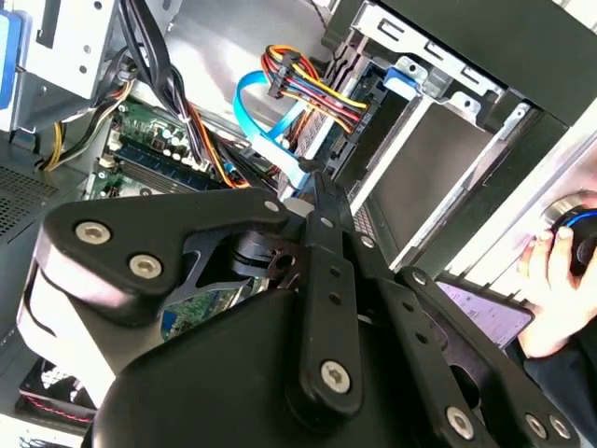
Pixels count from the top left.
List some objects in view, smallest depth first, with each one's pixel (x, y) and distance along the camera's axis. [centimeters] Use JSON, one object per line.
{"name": "blue ribbon cable", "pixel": [288, 163], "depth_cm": 16.3}
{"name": "black cable bundle", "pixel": [146, 45], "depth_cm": 20.8}
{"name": "black cable bundle", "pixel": [109, 78], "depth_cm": 25.4}
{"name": "black cable bundle", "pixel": [254, 176], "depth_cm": 29.9}
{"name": "green circuit board", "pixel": [141, 123], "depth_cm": 33.5}
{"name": "green circuit board", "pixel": [107, 184], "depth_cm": 36.4}
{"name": "green circuit board", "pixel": [187, 315], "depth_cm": 45.2}
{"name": "smartphone", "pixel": [502, 321], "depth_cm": 47.5}

